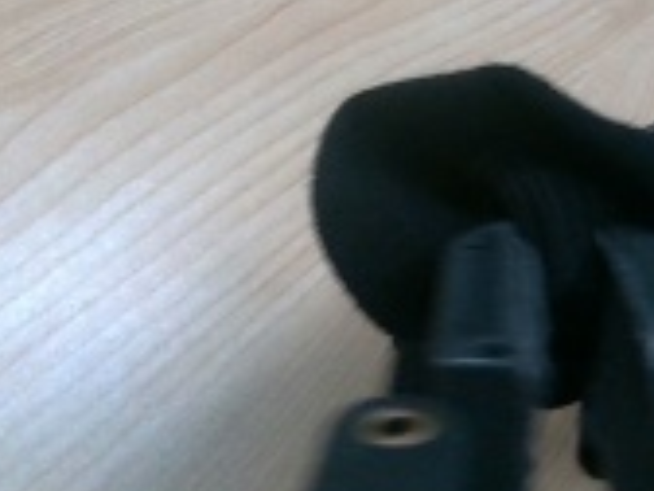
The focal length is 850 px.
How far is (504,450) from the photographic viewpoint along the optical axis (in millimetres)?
71

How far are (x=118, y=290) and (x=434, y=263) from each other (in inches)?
4.22

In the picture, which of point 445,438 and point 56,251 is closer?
point 445,438

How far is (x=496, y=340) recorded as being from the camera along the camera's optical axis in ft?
0.248

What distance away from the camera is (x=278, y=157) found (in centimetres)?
23.0

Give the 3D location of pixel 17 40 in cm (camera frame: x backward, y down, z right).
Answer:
(-22.9, -5.1, -7.5)

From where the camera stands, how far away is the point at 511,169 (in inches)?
3.87

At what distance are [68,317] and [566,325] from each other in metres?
0.118

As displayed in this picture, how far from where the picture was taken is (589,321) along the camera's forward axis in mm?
92

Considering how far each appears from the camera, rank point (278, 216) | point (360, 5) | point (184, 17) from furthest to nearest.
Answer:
point (360, 5)
point (184, 17)
point (278, 216)

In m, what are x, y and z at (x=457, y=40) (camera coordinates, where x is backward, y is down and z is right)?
(-0.299, -0.073, 0.047)

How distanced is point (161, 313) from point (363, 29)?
5.42 inches

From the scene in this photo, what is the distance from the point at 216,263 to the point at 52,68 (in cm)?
6.9

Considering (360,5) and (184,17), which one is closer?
(184,17)

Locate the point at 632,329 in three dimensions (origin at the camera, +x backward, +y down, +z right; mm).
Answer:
(-77, 8, 29)

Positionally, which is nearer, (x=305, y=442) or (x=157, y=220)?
(x=305, y=442)

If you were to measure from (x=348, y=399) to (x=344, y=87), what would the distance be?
110 millimetres

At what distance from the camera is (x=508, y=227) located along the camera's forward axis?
0.096 m

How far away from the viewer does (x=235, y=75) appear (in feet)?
0.811

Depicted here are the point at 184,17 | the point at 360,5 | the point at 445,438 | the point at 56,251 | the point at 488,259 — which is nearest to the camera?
the point at 445,438

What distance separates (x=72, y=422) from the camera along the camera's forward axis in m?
0.166

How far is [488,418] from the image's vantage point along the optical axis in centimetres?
7.2

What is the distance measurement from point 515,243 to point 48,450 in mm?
104
